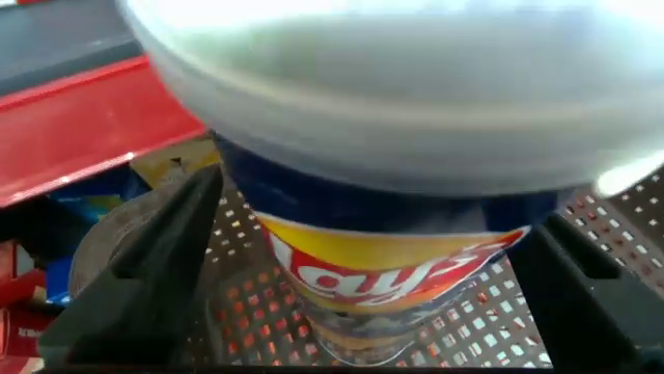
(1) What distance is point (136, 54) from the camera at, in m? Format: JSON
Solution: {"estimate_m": 0.17}
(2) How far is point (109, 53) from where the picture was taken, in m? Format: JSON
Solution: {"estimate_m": 0.16}
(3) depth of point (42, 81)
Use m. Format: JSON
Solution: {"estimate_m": 0.16}
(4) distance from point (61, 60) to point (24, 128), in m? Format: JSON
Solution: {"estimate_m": 0.03}
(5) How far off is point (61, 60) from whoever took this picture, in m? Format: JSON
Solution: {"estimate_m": 0.16}
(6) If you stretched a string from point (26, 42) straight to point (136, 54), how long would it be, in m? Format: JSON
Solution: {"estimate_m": 0.04}
